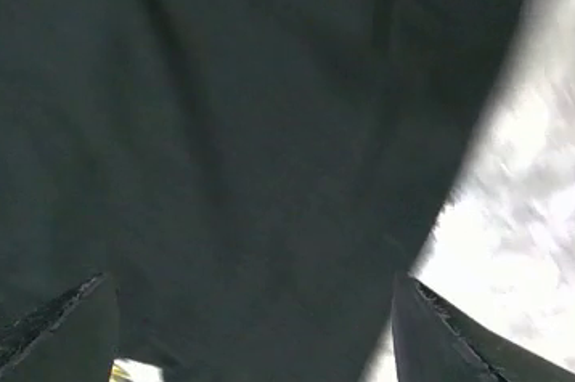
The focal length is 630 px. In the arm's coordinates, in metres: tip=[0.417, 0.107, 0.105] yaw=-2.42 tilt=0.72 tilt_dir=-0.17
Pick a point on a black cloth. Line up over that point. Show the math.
Black cloth: pixel (199, 58)
Going straight down, the gripper lands at: (379, 195)
Error right in the picture ~ -0.069 m
Error up in the picture ~ 0.043 m
Picture right, in the arm's axes = (cos(yaw), sin(yaw)) = (cos(-2.42), sin(-2.42)) = (-0.751, -0.661)
Picture up, in the arm's axes = (-sin(yaw), cos(yaw)) = (0.661, -0.751)
Move = error right * picture right + error up * picture up = -0.069 * (-0.751, -0.661) + 0.043 * (0.661, -0.751) = (0.080, 0.013) m
New position = tip + move = (0.417, 0.107) + (0.080, 0.013) = (0.497, 0.120) m
Length of the move = sqrt(0.080**2 + 0.013**2) = 0.081 m
Lined up to begin with (within 0.02 m)? 0.081 >= 0.02, so no
